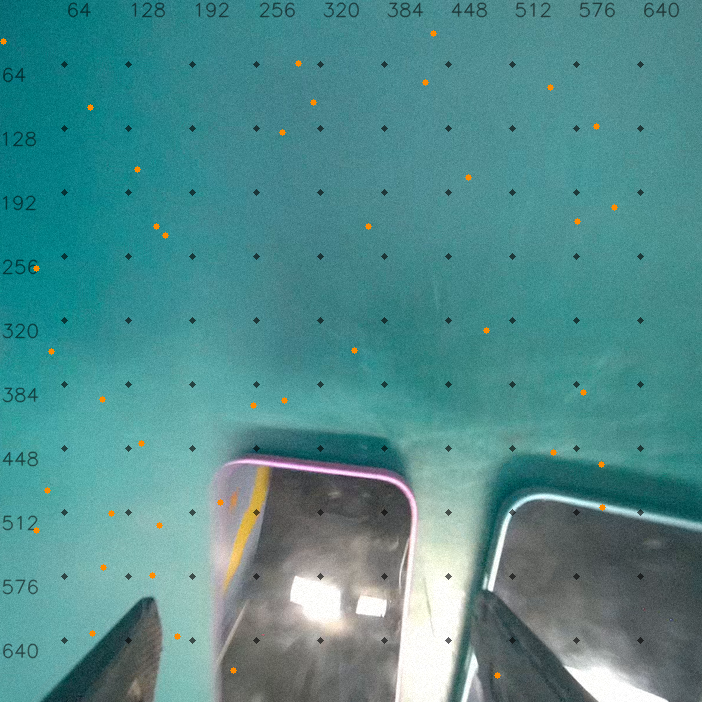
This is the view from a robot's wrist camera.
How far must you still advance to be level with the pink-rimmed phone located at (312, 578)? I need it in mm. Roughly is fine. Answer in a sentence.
The remaining forward travel before the fingers are even with the pink-rimmed phone located at (312, 578) is 41 millimeters.
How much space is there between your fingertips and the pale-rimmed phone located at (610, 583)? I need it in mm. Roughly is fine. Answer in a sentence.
The pale-rimmed phone located at (610, 583) is located 105 millimeters from the end effector's fingertips.
